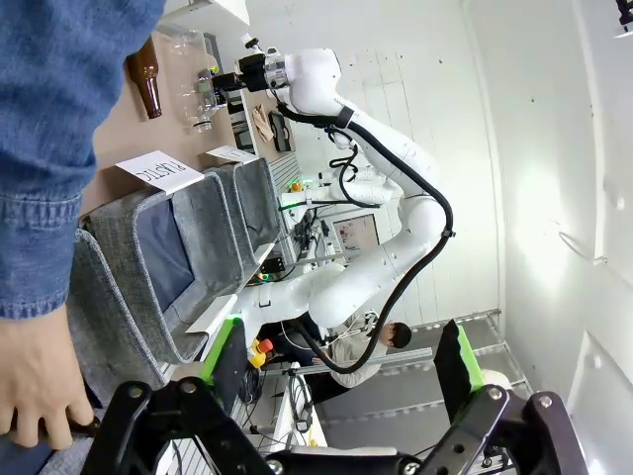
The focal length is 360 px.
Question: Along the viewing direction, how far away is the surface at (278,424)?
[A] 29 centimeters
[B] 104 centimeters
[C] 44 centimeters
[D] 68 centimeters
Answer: [B]

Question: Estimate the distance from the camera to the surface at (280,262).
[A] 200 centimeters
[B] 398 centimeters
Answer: [A]

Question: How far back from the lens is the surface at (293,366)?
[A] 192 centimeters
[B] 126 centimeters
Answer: [B]

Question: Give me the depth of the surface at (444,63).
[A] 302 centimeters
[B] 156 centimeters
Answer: [A]

